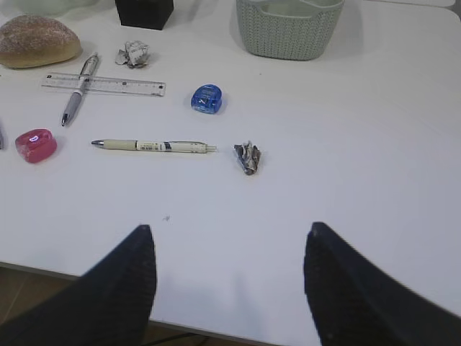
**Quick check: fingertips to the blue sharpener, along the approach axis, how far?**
13.6 inches

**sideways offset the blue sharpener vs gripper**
0.9 inches to the left

